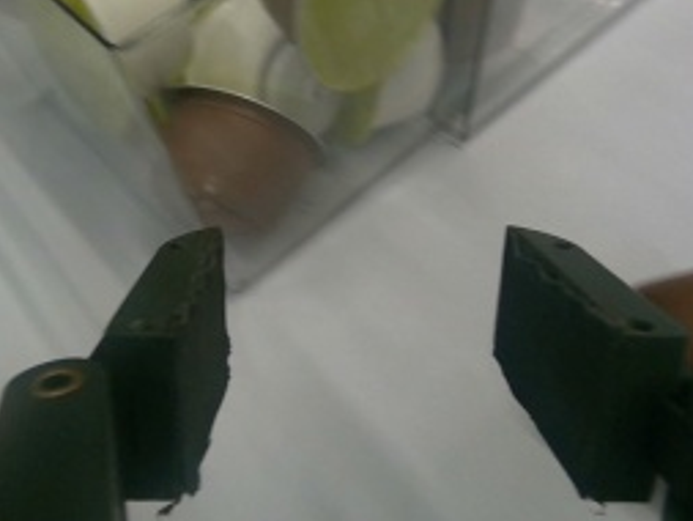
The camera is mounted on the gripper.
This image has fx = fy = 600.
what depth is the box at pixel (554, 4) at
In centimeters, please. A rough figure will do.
26 centimeters
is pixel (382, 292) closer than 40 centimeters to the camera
yes
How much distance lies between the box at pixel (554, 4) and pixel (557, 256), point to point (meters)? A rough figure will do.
0.21 meters
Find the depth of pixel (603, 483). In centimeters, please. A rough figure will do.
8 centimeters
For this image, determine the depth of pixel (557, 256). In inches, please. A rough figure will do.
4 inches
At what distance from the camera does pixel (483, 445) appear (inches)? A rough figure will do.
6 inches
